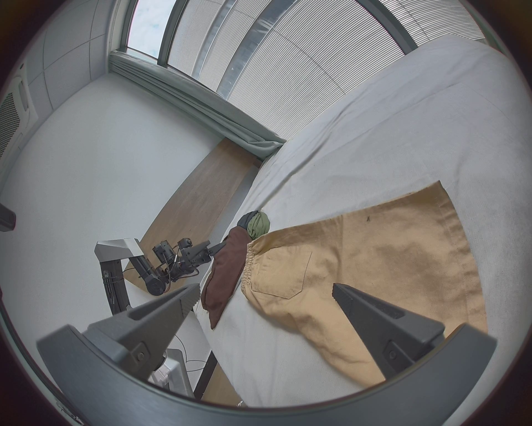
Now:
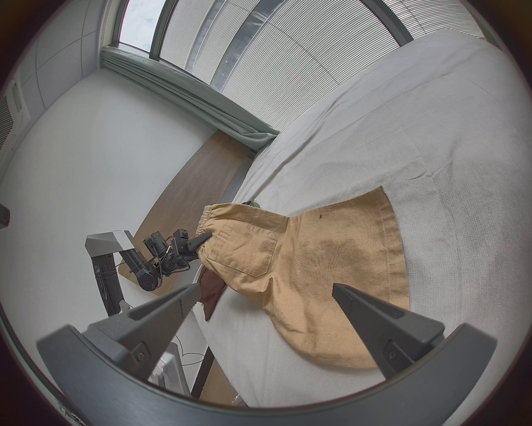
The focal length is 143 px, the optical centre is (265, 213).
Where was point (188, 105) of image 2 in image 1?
[196, 113]
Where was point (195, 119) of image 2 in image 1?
[203, 127]
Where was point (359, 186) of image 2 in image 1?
[368, 202]
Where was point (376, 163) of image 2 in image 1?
[384, 179]
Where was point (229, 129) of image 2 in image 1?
[236, 137]
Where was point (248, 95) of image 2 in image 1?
[255, 104]
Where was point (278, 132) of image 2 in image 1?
[285, 141]
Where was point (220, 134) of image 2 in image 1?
[227, 142]
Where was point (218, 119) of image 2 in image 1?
[225, 127]
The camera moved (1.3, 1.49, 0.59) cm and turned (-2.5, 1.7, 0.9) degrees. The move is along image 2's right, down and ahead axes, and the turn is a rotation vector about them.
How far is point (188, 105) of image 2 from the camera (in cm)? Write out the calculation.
Match in image 1: (196, 113)
Lens distortion: too large to triangulate
Depth: about 103.7 cm
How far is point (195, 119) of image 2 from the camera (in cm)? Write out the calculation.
Match in image 1: (203, 127)
Lens distortion: too large to triangulate
Depth: about 119.4 cm
